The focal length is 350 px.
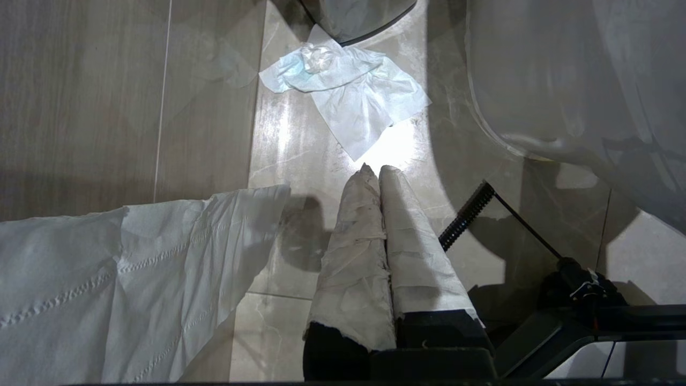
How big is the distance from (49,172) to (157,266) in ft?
0.405

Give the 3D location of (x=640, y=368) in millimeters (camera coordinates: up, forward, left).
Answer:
(-177, 349, -307)

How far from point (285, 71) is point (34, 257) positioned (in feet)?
1.801

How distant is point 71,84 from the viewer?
0.225 m

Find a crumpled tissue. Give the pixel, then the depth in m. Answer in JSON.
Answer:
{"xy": [348, 91], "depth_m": 0.587}

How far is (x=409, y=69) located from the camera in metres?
0.595

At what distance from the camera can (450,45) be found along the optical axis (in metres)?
0.595

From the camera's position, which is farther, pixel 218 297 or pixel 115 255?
pixel 218 297

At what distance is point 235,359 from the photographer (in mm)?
623

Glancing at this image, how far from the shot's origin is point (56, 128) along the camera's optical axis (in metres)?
0.217

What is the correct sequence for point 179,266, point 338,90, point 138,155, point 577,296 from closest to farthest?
point 179,266 < point 138,155 < point 577,296 < point 338,90

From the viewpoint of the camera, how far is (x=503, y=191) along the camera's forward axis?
1.987 ft

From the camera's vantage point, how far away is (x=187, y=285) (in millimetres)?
192

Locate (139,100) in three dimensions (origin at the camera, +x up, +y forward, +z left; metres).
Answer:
(0.083, 0.297, 0.174)

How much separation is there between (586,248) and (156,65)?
70.4 centimetres

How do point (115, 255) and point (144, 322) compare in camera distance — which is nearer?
point (115, 255)

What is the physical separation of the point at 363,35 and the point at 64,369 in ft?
1.900

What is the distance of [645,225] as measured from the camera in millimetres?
606
